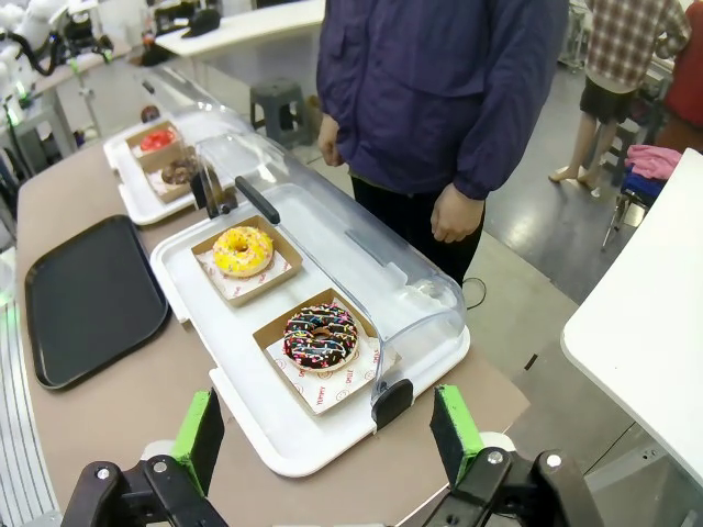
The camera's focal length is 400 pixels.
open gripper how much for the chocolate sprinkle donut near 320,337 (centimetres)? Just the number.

9.0

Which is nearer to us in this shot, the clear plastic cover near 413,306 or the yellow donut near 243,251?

clear plastic cover

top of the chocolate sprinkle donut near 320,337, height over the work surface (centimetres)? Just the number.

4.8

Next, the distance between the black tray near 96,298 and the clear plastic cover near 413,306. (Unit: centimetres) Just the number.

53.5

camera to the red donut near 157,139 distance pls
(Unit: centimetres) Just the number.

87.1

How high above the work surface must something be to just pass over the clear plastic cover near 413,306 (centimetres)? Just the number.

19.4

